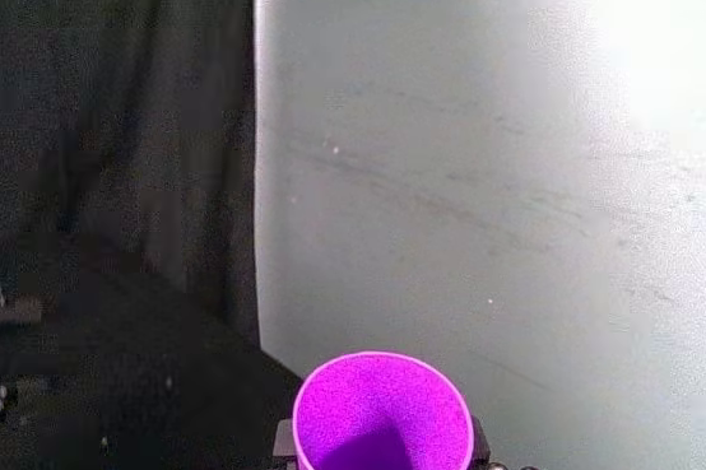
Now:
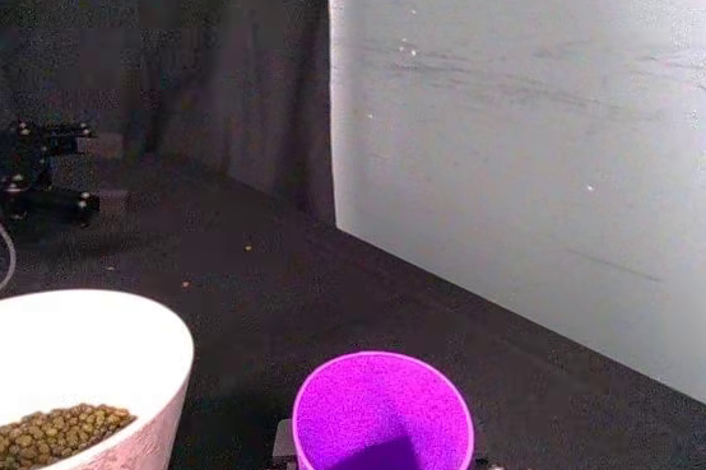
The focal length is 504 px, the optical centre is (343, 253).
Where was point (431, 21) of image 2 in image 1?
[353, 125]
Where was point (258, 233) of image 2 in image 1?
[177, 359]
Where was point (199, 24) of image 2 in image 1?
[121, 106]
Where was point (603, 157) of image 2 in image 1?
[503, 276]
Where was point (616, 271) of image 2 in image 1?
[512, 376]
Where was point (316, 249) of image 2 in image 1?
[235, 381]
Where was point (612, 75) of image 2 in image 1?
[511, 207]
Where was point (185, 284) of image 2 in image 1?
[100, 435]
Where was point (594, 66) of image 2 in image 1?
[496, 197]
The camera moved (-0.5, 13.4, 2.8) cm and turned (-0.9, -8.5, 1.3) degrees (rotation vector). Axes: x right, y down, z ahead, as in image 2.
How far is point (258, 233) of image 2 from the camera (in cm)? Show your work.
Match in image 1: (177, 359)
Lens distortion: small
With the camera's turn undone = (177, 359) rotated by (0.9, 8.5, -1.3) degrees = (259, 350)
Disparity in y = 350 - 233 = 117 px
Pixels from centre = 350 - 253 = 97 px
Depth = (focal length * move down - pixels from centre * move ahead) / disparity = (504 * 13.4 - 97 * 2.8) / 117 = (6753.6 - 271.6) / 117 = 6482 / 117 = 55.4 cm
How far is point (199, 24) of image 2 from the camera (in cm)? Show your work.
Match in image 1: (121, 106)
Lens distortion: small
With the camera's turn undone = (121, 106) rotated by (0.9, 8.5, -1.3) degrees = (201, 109)
Disparity in y = 109 - 24 = 85 px
Pixels from centre = 109 - 253 = -144 px
Depth = (focal length * move down - pixels from centre * move ahead) / disparity = (504 * 13.4 - (-144) * 2.8) / 85 = (6753.6 - (-403.2)) / 85 = 7156.8 / 85 = 84.2 cm
